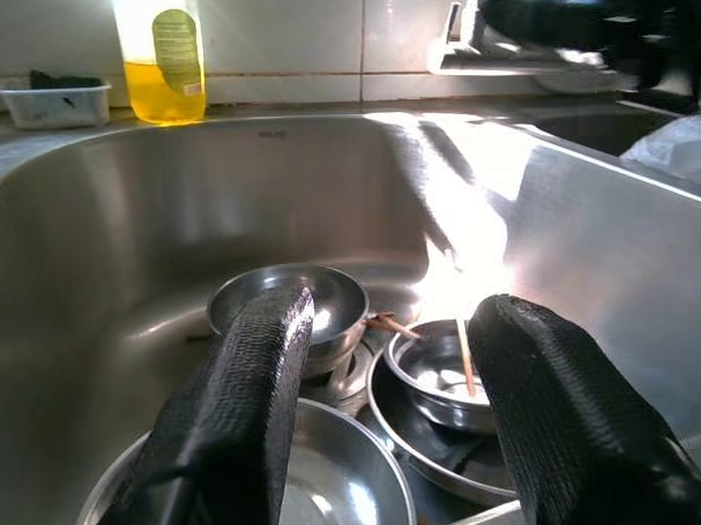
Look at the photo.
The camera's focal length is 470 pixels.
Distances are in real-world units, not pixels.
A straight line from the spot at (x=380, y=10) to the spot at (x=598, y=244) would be thirty-six centimetres long.
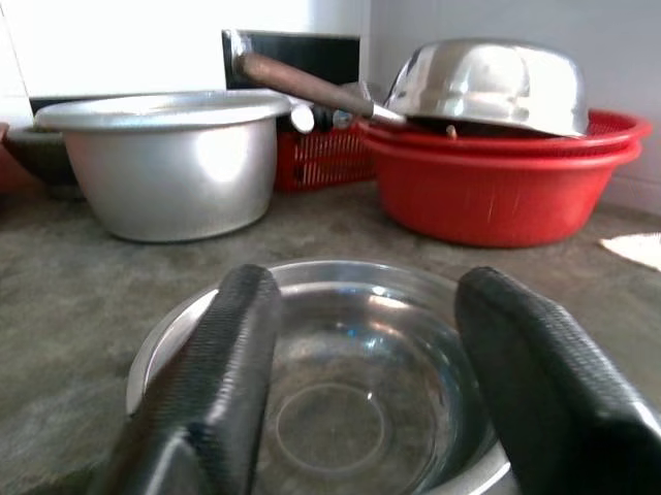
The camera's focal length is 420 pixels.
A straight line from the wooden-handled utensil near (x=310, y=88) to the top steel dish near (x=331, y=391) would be nineteen centimetres long.
